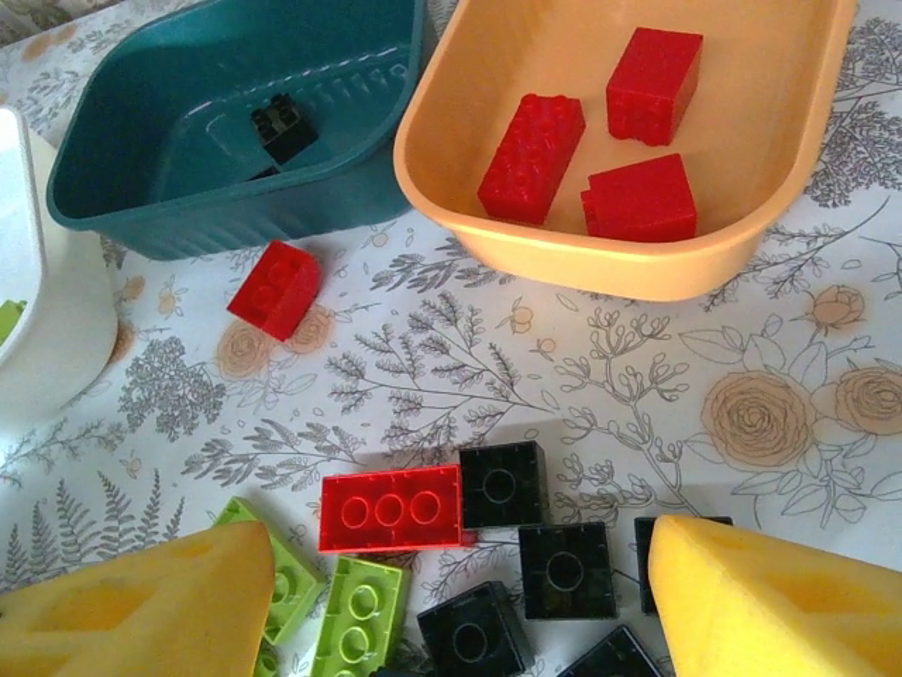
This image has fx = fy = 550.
<question>If the teal tray at <212, 212> were slid sideways to the nearer side edge of the photo, which edge would it reach, left or right?</question>
<answer>Left</answer>
<question>If the camera had to face away from the orange tray at <606, 261>, which way would it rotate, right or left?</question>
<answer>Left</answer>
